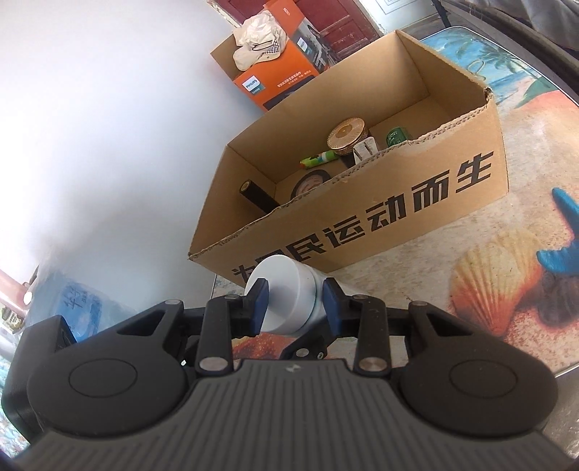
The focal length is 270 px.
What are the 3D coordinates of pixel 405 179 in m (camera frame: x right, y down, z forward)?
(0.081, -0.031, 0.182)

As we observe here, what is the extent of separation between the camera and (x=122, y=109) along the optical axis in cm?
89.2

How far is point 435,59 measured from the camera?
0.19m

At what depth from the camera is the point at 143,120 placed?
3.175 ft

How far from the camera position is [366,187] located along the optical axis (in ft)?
0.62

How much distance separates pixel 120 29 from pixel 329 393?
160.2 cm

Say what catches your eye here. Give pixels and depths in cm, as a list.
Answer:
- box [361, 202]: 20.1 cm
- bottle [286, 297]: 14.4 cm

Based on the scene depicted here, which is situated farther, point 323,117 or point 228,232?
point 323,117

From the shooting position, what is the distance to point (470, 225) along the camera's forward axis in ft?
0.68

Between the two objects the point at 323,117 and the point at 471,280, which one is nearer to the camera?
the point at 471,280

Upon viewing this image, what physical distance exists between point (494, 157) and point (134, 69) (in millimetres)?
1374

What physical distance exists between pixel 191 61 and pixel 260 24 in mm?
435

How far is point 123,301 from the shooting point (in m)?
0.74

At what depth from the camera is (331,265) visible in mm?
279

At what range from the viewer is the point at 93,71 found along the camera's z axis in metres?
0.79

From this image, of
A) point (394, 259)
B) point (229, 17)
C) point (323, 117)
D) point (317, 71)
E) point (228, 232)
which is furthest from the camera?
point (229, 17)

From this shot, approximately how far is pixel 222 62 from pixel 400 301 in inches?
58.90

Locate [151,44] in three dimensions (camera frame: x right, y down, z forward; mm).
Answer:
(-744, -937, 1054)
